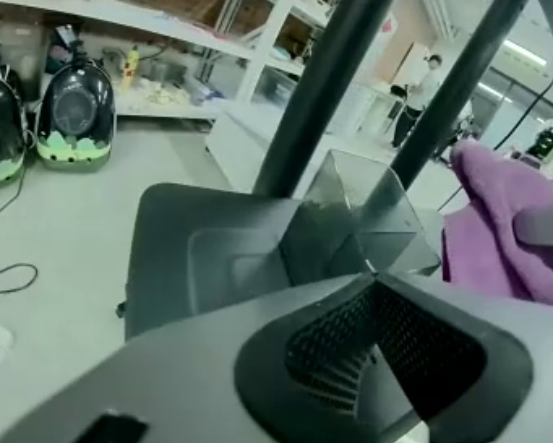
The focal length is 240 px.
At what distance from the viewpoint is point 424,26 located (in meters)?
3.176

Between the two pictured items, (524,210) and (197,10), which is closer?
(524,210)

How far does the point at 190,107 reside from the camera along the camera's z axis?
1441mm

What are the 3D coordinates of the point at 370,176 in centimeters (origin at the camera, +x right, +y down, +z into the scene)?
(7.0, -3.3, 17.6)

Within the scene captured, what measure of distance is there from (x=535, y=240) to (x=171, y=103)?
165.3 centimetres

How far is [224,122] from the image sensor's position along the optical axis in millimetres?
1300

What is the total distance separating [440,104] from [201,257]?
353mm

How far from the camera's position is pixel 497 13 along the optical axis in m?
0.162

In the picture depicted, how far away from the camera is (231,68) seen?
1.954 metres

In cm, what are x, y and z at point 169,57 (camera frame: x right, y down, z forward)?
(-88.2, -112.3, 161.9)

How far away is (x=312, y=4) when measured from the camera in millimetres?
1463

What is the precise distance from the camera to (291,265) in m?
0.214

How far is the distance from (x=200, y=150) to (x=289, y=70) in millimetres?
855

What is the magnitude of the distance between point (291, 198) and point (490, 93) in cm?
596.8

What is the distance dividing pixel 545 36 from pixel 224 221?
480.4 cm

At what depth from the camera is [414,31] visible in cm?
314.4

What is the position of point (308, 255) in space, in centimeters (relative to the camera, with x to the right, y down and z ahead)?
(2.3, 2.6, 18.9)

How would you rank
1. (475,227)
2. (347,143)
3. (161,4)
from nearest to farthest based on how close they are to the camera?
(475,227) → (161,4) → (347,143)

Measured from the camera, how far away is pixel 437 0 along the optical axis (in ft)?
7.548

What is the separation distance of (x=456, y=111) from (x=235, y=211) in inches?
12.91

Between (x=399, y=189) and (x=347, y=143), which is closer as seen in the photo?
(x=399, y=189)

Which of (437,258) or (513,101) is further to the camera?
(513,101)

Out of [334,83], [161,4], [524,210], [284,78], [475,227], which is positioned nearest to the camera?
[524,210]
